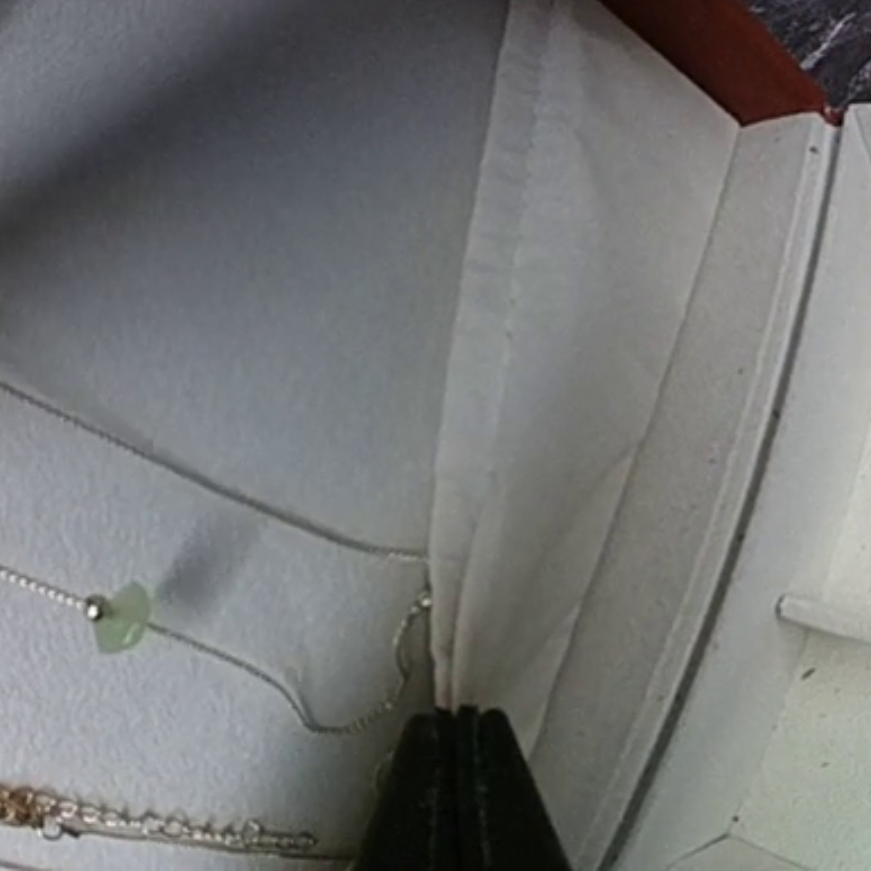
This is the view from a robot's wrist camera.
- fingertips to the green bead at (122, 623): Left: 0.040 meters / up: 0.022 meters / back: 0.002 meters.
